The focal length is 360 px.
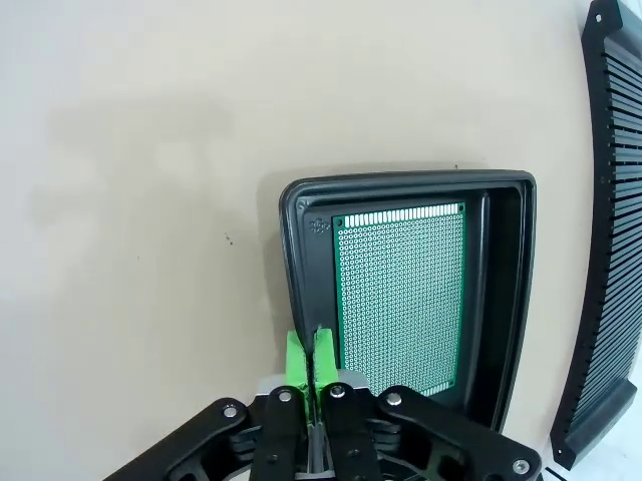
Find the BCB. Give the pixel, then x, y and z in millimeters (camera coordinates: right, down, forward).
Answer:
(401, 297), at (42, 27, 178)

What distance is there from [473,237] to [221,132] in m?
0.140

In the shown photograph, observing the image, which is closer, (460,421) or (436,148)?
(460,421)

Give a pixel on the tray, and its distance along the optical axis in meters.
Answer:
(523, 261), 0.176 meters

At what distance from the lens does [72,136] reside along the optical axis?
0.115 meters

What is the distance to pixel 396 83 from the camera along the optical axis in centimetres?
16.1

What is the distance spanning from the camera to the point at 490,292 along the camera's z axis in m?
0.191

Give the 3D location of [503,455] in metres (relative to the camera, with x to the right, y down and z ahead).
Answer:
(0.045, 0.051, 0.070)

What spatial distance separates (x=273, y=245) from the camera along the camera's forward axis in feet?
0.506

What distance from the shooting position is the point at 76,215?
0.397 ft

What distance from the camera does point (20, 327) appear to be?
117 millimetres

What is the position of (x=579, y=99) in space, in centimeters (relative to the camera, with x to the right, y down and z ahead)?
(21.0, -11.7, 22.2)

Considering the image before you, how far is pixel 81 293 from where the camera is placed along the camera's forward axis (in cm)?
12.7

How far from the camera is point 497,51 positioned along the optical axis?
181 millimetres

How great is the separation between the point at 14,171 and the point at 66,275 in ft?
0.160

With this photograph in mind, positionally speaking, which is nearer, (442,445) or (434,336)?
(442,445)

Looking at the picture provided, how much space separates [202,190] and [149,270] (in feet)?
0.127

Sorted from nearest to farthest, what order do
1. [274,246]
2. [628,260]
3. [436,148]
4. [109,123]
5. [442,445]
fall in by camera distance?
[442,445]
[109,123]
[274,246]
[436,148]
[628,260]

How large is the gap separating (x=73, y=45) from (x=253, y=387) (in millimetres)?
173
